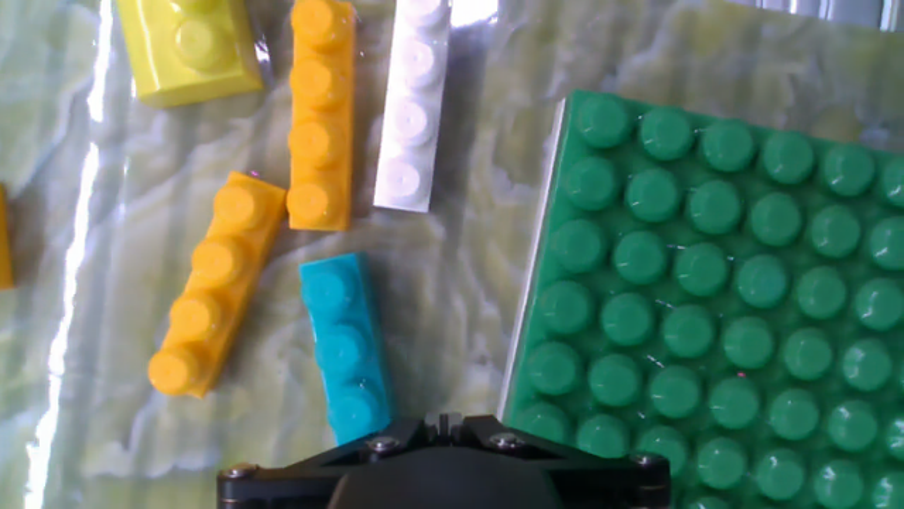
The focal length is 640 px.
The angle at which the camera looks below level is 87 degrees.
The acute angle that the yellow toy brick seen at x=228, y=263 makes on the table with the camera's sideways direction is 68 degrees.
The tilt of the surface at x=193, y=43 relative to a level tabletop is 5 degrees.
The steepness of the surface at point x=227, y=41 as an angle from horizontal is 67 degrees.
